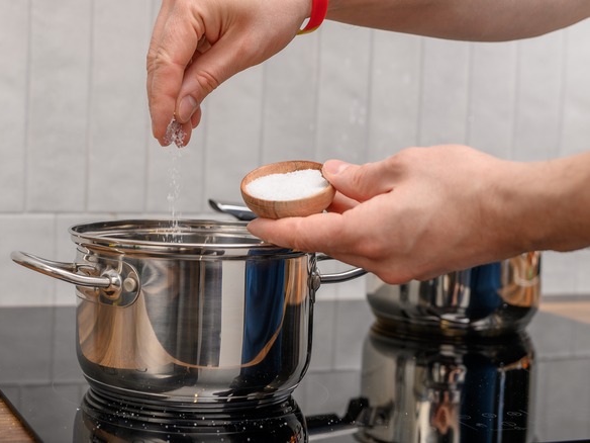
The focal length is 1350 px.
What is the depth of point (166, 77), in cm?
104.5
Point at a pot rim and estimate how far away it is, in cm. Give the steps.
Position in the image: (174, 237)
Edges: (69, 231), (305, 253)
Size in the image = sqrt((305 - 69)**2 + (253 - 231)**2) = 237 px
Real size ~ 19.3 cm
Depth = focal length * real size / size in the image = 1350 * 19.3 / 237 = 109.9 cm
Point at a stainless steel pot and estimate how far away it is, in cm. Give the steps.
Position in the image: (188, 308)
Edges: (12, 257), (309, 327)
Size in the image = sqrt((309 - 12)**2 + (327 - 257)**2) = 305 px
Real size ~ 21.8 cm
Depth = focal length * real size / size in the image = 1350 * 21.8 / 305 = 96.5 cm
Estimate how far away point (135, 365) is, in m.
0.963
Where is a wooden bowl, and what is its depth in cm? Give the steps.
Position in the image: (286, 205)
Edges: (239, 190), (334, 194)
Size in the image = sqrt((334 - 239)**2 + (194 - 190)**2) = 95 px
Real size ~ 6.7 cm
Depth = focal length * real size / size in the image = 1350 * 6.7 / 95 = 95.2 cm
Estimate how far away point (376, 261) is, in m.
0.954
